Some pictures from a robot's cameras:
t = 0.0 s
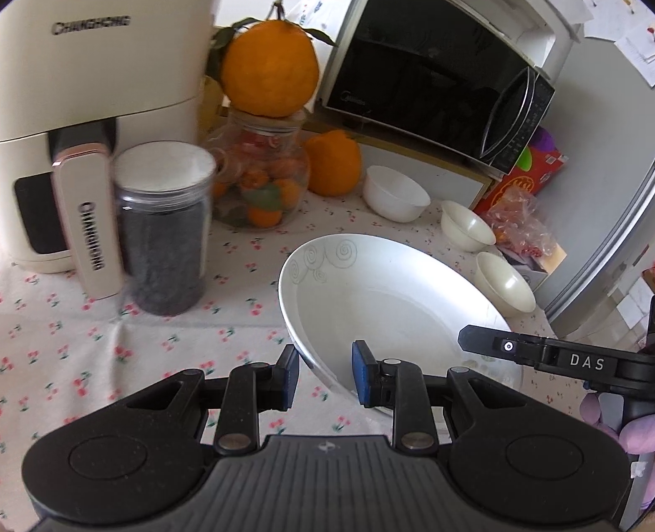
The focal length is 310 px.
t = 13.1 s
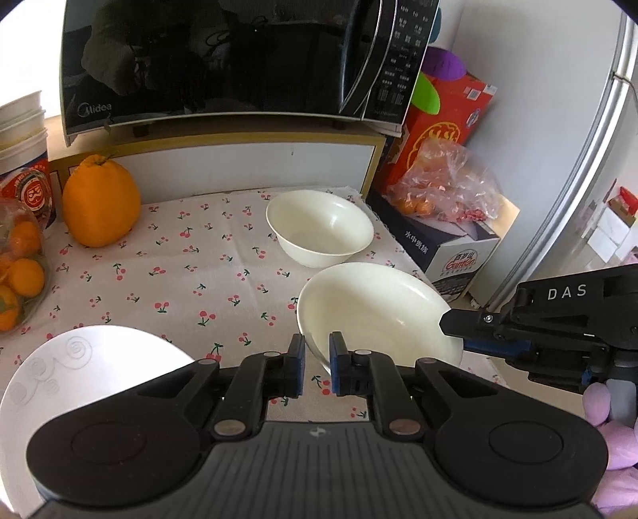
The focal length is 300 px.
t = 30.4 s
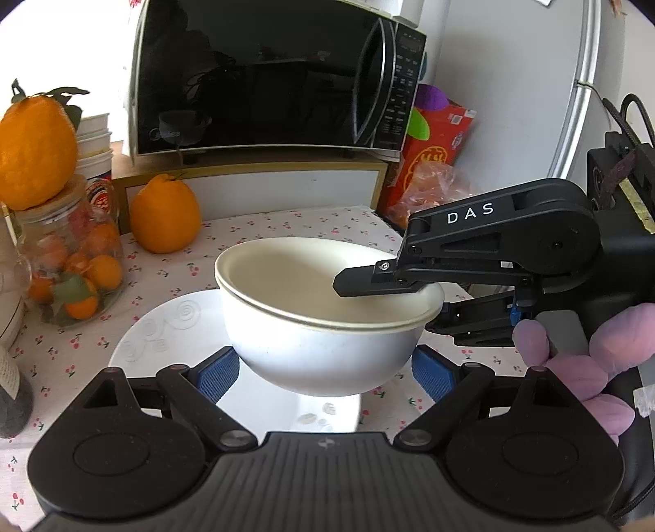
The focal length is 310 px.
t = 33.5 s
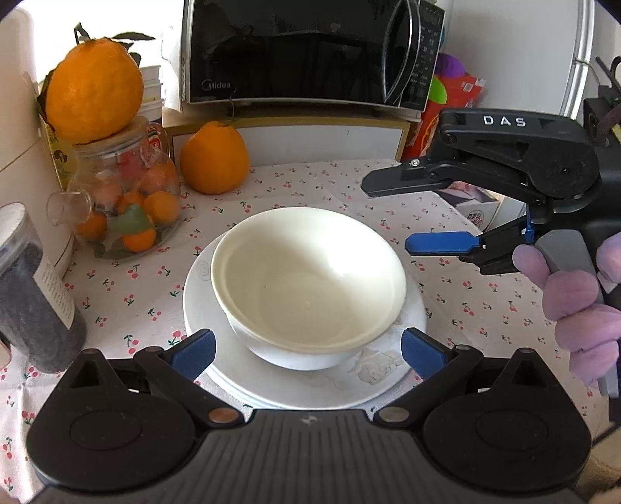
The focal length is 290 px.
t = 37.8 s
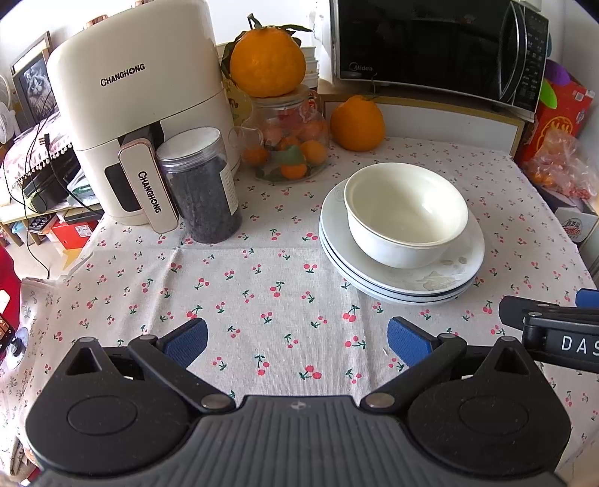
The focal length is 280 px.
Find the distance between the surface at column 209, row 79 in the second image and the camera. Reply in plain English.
I'd say 10.0 inches.

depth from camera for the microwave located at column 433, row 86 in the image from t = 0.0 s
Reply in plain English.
The depth is 16.5 inches.

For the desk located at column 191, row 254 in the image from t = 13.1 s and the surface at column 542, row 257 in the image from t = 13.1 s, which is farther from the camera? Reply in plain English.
The more distant is the surface at column 542, row 257 in the image from t = 13.1 s.

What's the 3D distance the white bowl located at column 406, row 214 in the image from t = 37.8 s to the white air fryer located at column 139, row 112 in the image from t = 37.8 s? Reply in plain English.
That's roughly 12.3 inches.

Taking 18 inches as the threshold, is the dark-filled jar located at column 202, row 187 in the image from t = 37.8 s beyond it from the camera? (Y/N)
N

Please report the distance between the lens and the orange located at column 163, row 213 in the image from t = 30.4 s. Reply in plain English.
That's 12.5 inches.

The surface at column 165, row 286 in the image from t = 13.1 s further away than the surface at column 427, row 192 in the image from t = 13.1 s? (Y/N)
N

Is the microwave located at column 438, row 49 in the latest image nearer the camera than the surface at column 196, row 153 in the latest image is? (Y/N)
N

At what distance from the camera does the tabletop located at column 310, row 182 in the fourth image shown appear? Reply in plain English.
I'd estimate 17.2 inches.

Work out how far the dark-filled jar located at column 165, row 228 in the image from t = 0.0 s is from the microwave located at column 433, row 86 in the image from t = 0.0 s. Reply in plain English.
Roughly 17.7 inches.

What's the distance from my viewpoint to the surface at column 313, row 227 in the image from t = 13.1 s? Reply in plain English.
Looks like 14.2 inches.

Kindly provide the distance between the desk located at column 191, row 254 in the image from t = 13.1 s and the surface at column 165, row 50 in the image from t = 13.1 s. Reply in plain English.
8.8 inches or so.

